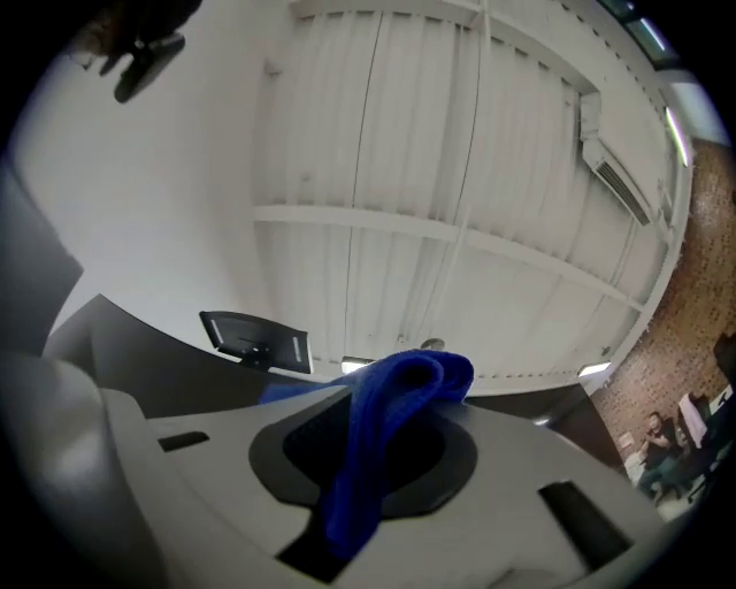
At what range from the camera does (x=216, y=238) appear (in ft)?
2.681

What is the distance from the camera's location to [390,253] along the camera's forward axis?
4.466 ft

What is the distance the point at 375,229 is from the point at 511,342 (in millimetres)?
2020

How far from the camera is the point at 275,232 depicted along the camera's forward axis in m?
1.324

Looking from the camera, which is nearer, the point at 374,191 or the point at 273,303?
the point at 374,191

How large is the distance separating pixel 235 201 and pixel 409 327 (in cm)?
180.7

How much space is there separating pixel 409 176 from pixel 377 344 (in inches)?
64.34

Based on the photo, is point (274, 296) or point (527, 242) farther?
point (274, 296)

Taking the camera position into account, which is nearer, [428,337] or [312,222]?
[312,222]

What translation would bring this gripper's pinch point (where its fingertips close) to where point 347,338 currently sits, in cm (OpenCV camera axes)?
(-22.2, 43.0, 180.3)

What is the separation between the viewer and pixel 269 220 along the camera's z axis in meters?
1.190

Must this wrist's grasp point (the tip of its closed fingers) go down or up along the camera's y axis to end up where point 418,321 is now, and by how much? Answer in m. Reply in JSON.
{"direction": "down", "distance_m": 0.205}

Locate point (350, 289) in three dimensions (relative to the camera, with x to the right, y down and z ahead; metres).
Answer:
(-0.165, -0.058, 1.570)

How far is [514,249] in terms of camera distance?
1.094 m

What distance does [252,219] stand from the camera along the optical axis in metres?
1.112

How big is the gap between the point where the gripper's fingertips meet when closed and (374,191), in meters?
1.311

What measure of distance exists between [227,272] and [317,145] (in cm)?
107.3

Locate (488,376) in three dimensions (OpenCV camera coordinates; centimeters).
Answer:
(170.5, 115.4, 206.4)

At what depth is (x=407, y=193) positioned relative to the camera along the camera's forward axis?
1131 millimetres

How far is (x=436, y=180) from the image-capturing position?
3.485 feet

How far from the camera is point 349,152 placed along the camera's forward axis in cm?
100.4

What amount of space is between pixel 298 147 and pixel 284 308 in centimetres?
148.3

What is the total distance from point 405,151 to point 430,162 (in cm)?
19.3

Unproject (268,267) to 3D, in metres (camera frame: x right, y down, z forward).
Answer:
(-0.921, -0.261, 1.471)

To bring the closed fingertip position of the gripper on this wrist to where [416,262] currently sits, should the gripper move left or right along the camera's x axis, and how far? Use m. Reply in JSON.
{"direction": "right", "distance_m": 0.404}
